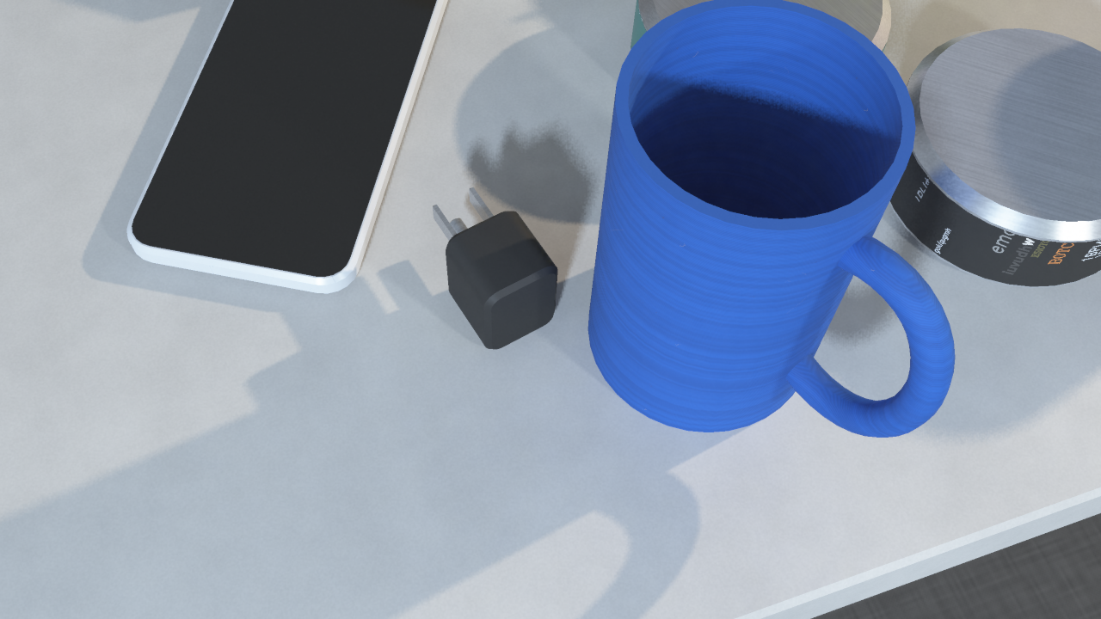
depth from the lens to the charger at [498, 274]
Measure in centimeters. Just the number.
32.8
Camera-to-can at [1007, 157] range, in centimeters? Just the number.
35.2
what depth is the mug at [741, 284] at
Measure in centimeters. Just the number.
26.9
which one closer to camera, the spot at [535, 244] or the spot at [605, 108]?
spot at [535, 244]
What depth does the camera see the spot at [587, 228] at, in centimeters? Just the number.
37.7
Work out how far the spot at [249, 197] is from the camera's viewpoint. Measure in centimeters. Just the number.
36.9
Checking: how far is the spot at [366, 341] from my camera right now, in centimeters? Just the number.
35.3
